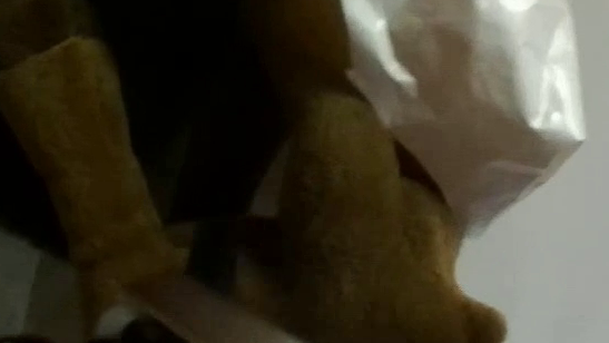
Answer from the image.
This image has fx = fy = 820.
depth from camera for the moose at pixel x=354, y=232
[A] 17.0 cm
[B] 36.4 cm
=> A
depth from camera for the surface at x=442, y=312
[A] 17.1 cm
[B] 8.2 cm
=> A
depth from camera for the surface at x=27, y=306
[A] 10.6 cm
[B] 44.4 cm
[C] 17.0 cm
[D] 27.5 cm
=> D
